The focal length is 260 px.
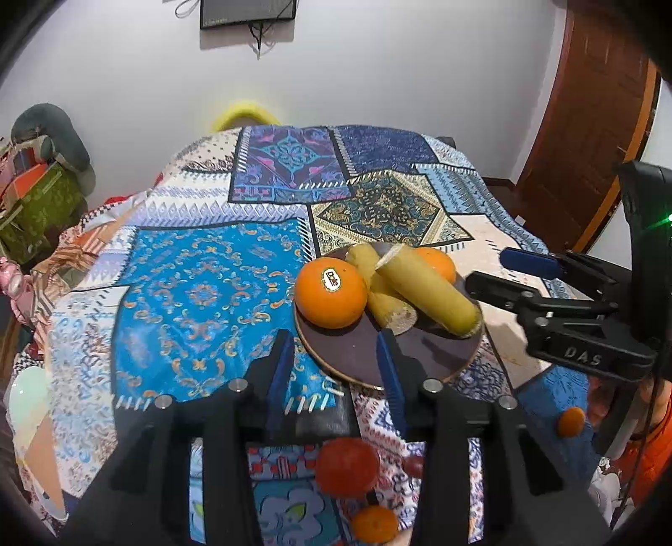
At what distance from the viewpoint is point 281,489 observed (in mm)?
141

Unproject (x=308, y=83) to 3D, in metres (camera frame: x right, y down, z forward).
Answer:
(-0.128, -0.864, 0.955)

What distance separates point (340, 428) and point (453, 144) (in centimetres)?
148.1

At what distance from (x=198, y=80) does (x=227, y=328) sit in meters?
1.159

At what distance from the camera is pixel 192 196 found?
0.343 metres

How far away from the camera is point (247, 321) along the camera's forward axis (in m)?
0.230

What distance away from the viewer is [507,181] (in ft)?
5.887

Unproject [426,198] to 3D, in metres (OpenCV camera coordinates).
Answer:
(0.159, -0.127, 0.424)

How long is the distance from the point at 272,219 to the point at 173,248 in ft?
0.479

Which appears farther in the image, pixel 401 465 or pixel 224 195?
pixel 224 195

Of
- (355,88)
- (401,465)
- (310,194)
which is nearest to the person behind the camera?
(401,465)

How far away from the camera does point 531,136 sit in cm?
141.3

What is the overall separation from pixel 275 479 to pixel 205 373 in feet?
0.358

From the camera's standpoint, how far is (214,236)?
0.317 meters

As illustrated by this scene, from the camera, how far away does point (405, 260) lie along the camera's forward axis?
208 mm

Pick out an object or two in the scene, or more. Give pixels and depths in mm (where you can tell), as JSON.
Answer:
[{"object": "wooden door", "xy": [588, 126]}, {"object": "dark round plate", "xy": [361, 357], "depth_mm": 218}]

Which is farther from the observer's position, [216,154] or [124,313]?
[216,154]

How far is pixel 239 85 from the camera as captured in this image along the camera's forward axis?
0.868 metres
